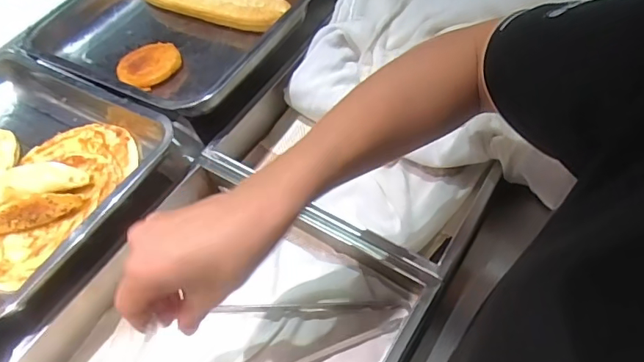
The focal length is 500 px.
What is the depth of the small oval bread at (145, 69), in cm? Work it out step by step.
Edges: (120, 81), (179, 50)
Real size ~ 8.6 cm
Size in the image = sqrt((179 - 120)**2 + (81 - 50)**2) = 67 px
Depth = focal length * real size / size in the image = 500 * 8.6 / 67 = 64.2 cm
